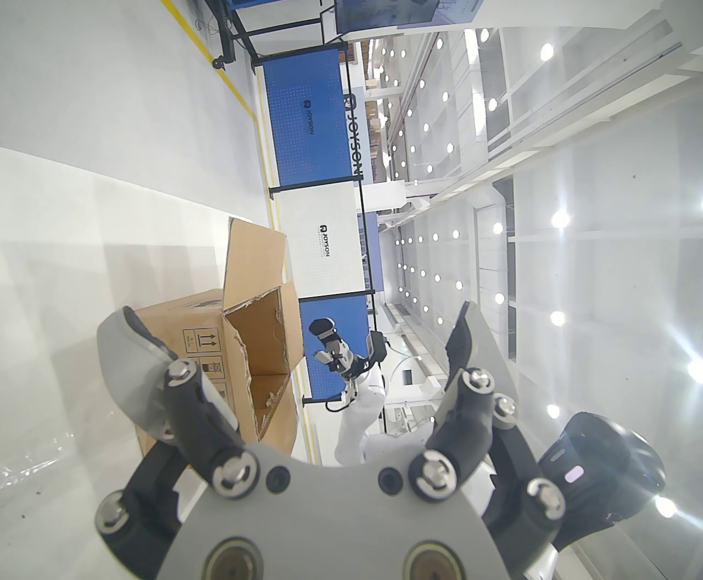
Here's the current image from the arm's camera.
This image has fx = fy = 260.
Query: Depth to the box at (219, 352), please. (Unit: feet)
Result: about 1.1 feet
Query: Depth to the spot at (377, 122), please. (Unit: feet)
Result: about 21.5 feet
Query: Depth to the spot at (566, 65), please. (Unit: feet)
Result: about 9.2 feet
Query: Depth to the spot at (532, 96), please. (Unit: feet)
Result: about 11.1 feet
